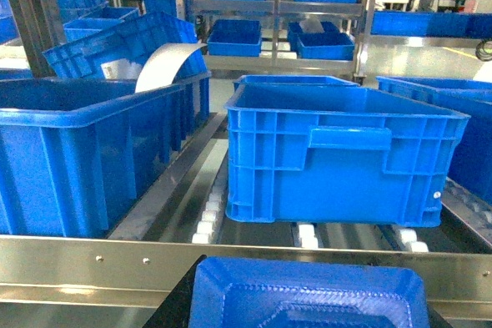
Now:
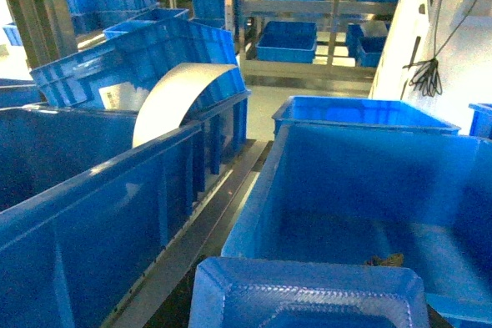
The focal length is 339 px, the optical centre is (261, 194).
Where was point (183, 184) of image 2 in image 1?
[174, 127]
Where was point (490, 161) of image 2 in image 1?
[373, 100]
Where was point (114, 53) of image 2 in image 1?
[114, 37]
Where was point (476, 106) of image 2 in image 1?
[380, 78]
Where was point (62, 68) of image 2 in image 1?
[72, 49]
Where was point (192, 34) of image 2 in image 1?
[169, 23]
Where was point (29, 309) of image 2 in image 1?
[119, 157]
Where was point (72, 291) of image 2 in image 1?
[133, 159]
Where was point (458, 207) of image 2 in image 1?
hidden
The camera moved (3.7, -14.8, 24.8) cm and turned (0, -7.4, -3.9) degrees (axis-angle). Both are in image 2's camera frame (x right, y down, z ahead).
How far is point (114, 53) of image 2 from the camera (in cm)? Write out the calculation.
Match in image 1: (114, 37)
Lens distortion: small
Corrected for the turn = (114, 37) rotated by (0, 7.4, 3.9) degrees = (174, 36)
Shift in x = 174 - 114 = 60 px
Pixels from centre = 174 - 261 = -87 px
Depth = (focal length · move right - pixels from centre · move ahead) / shift = (339 · 3.7 - (-87) · 24.8) / 60 = (1254.3 - (-2157.6)) / 60 = 3411.9 / 60 = 56.9 cm
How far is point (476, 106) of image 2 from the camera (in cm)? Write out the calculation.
Match in image 1: (380, 78)
Lens distortion: small
Corrected for the turn = (380, 78) rotated by (0, 7.4, 3.9) degrees = (440, 82)
Shift in x = 440 - 476 = -36 px
Pixels from centre = 440 - 261 = 179 px
Depth = (focal length · move right - pixels from centre · move ahead) / shift = (339 · 3.7 - 179 · 24.8) / (-36) = (1254.3 - 4439.2) / (-36) = -3184.9 / (-36) = 88.5 cm
